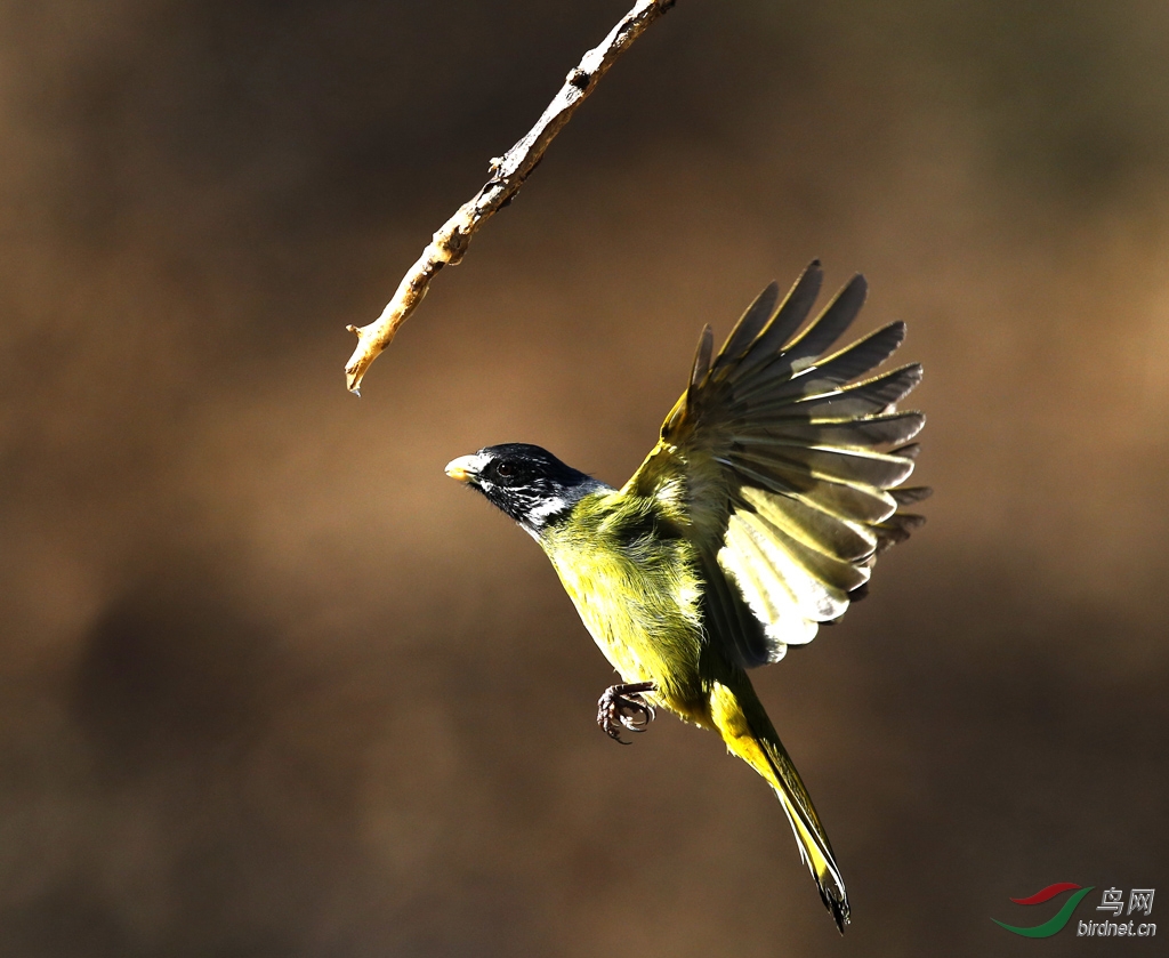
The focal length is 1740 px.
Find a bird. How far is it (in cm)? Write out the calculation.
Pixel: (735, 528)
Endpoints: (623, 743), (820, 266)
Apparent span = sqrt((820 - 623)^2 + (743 - 266)^2) = 516 px
Actual span: about 17.5 cm
Depth = focal length * actual span / apparent span = 1740 * 17.5 / 516 = 59.0 cm
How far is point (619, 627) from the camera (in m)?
0.64
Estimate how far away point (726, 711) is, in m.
0.64
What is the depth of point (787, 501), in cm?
58.3
